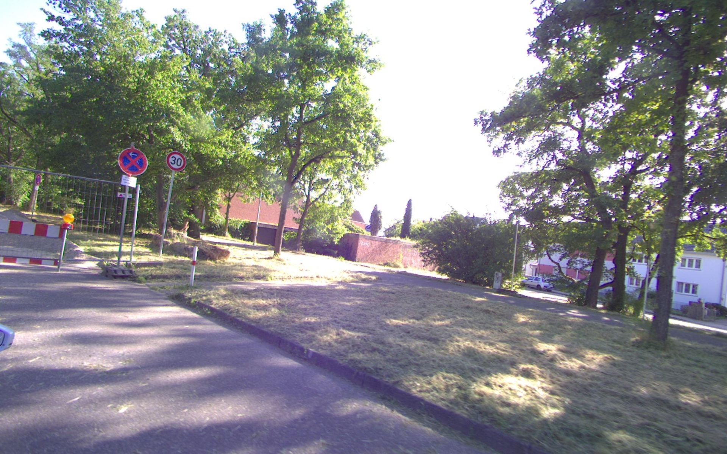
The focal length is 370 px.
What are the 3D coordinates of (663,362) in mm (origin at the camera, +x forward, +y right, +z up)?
(6299, 5026, -2029)

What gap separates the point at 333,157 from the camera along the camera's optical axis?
1727cm

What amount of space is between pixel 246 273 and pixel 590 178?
18457 mm

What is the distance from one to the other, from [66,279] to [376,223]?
32588 mm

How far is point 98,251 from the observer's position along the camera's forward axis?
1175cm

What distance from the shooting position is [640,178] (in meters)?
22.0

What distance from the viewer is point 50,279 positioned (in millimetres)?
7409

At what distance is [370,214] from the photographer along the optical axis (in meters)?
39.8

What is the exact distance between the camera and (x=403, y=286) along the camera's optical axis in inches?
544

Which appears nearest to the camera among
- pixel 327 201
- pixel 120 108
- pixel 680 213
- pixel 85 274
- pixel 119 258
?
pixel 680 213

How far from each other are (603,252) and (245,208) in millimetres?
36142

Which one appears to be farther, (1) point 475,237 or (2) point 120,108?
(1) point 475,237

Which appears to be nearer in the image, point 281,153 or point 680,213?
point 680,213

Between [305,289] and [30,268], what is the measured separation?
5.93 m

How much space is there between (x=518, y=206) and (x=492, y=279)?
7251 millimetres

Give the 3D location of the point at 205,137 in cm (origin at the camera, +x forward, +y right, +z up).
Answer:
(1688, -722, 434)

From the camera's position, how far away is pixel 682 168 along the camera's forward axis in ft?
24.5

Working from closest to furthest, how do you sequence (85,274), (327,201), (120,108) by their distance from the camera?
(85,274) < (120,108) < (327,201)

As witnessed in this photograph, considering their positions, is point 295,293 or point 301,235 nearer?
point 295,293

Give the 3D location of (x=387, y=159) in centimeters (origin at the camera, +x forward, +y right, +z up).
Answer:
(1573, 96, 315)

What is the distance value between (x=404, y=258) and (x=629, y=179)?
1822cm

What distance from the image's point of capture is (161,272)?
9.08 m

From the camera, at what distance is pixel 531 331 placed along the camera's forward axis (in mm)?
7737
